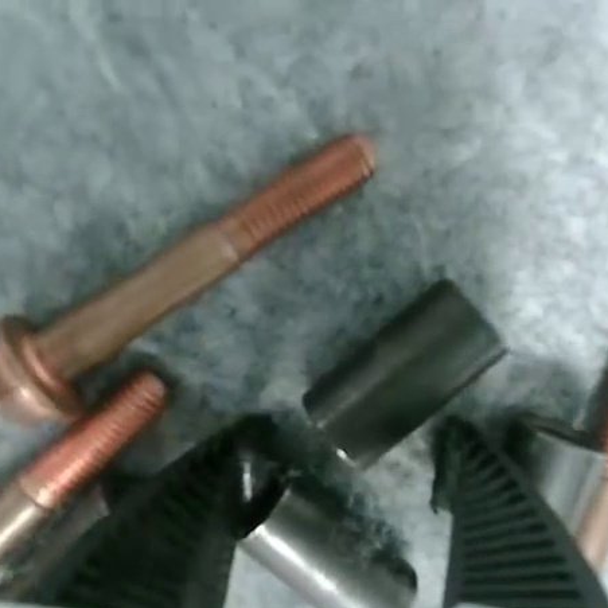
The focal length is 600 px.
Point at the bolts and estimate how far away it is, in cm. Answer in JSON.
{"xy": [172, 277], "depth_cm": 9.5}
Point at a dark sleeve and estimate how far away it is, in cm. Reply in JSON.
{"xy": [408, 370], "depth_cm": 10.2}
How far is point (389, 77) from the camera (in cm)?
9.7
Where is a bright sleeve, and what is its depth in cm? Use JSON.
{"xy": [327, 558], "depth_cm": 10.9}
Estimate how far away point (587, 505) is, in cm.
11.3
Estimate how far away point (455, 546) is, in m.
0.092
